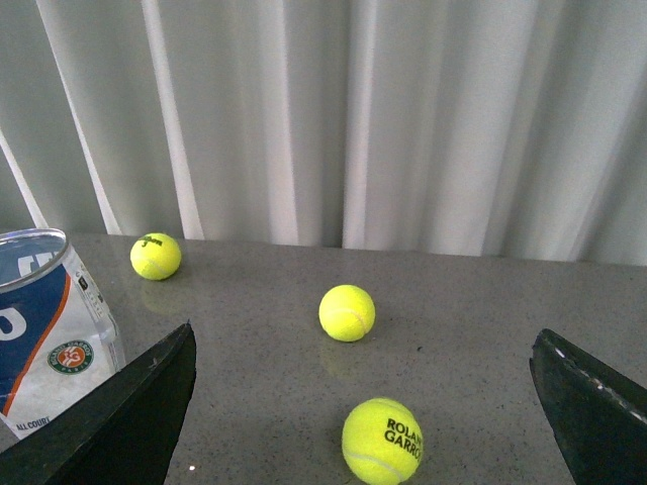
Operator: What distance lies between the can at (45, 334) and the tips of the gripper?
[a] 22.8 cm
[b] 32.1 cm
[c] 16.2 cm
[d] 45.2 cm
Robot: a
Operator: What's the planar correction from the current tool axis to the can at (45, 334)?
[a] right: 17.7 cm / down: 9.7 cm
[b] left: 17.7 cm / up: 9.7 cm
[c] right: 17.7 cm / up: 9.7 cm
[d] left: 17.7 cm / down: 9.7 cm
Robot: d
